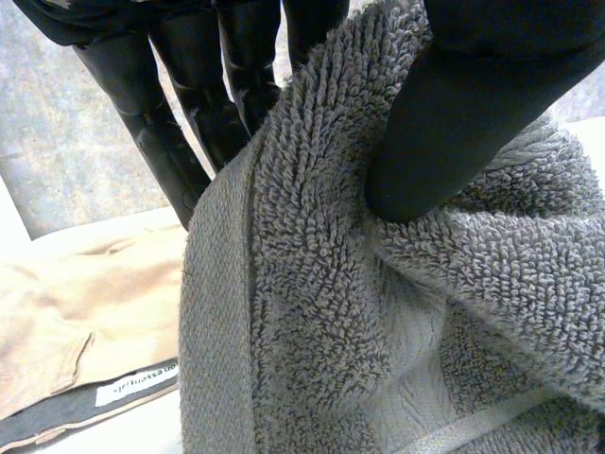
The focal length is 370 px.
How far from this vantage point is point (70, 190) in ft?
2.071

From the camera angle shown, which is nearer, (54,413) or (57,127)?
(54,413)

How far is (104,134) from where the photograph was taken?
614 millimetres

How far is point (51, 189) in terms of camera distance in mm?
624

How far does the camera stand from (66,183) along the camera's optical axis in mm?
626

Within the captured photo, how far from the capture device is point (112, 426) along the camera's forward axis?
0.675 ft

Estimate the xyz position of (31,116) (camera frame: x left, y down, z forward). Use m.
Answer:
(0.431, -0.180, 0.583)

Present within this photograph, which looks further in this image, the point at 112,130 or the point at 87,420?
the point at 112,130

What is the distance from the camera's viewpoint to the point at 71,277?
293 mm

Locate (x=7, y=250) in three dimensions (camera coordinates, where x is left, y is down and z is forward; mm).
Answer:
(457, 31, 567)

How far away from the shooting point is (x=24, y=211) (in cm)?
62.5

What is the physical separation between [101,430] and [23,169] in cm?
57.2

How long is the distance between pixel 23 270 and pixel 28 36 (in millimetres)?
453

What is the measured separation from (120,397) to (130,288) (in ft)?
0.336

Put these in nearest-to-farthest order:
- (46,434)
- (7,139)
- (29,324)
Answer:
(46,434), (29,324), (7,139)

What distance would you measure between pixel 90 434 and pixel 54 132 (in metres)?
0.559

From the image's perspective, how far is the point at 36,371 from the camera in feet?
0.796

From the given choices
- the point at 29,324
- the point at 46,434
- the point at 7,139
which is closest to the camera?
the point at 46,434

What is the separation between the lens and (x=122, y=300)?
299 mm

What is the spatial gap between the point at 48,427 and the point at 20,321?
107mm

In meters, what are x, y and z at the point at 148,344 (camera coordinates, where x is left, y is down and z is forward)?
(0.108, 0.080, 0.257)

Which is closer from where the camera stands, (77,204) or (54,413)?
(54,413)

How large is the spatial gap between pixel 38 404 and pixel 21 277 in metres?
0.114
